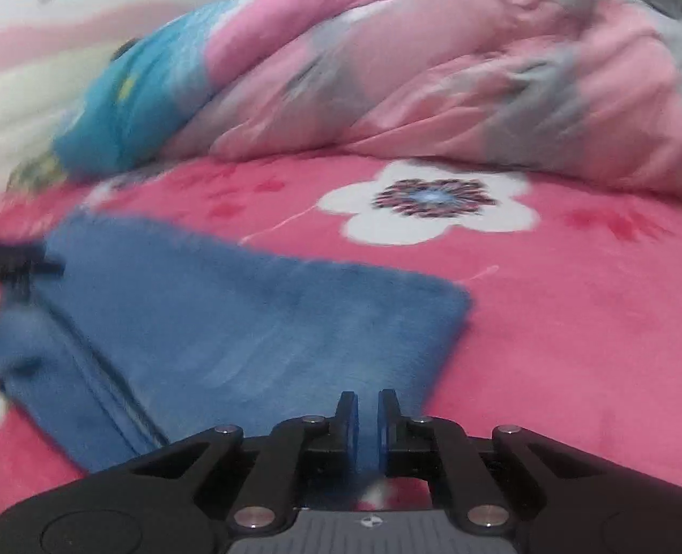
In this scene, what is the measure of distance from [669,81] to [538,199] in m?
0.28

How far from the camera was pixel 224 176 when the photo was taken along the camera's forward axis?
0.62 metres

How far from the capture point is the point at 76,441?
153mm

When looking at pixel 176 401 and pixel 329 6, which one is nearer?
pixel 176 401

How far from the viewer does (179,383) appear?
0.596 ft

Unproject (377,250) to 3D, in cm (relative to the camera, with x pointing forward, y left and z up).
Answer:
(32.2, -2.9, 2.1)

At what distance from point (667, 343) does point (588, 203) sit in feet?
0.82

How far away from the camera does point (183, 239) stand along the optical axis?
0.33 metres

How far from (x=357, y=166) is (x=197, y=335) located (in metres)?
0.40

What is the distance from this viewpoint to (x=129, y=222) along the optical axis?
1.190 feet

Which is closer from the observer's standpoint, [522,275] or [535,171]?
[522,275]

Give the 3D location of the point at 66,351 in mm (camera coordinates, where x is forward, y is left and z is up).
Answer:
(202, 170, -41)

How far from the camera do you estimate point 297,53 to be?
59.8 centimetres

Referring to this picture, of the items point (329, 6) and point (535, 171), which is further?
point (329, 6)

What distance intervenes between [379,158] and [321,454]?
1.732 ft

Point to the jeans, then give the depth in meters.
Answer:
(247, 324), 0.220 meters

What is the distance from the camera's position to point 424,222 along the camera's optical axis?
0.36 m

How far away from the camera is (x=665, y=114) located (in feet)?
1.14
